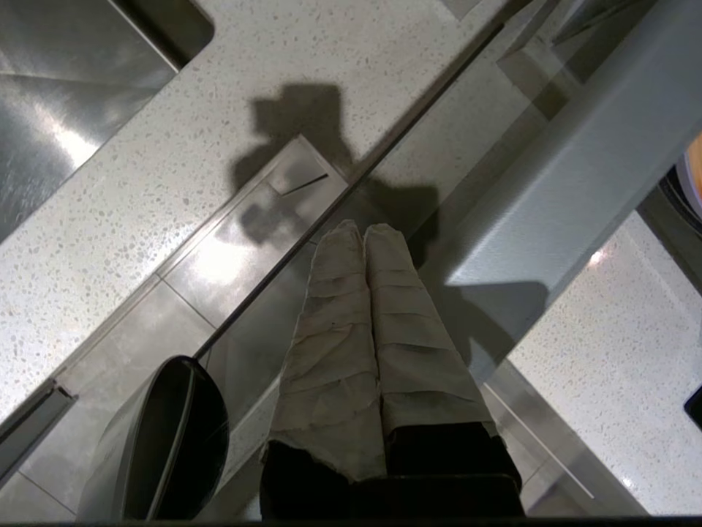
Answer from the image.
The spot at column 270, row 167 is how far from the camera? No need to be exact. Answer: 16 inches
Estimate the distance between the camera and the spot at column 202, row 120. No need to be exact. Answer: 15 inches
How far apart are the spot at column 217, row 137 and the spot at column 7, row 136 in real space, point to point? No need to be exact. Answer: 14 inches
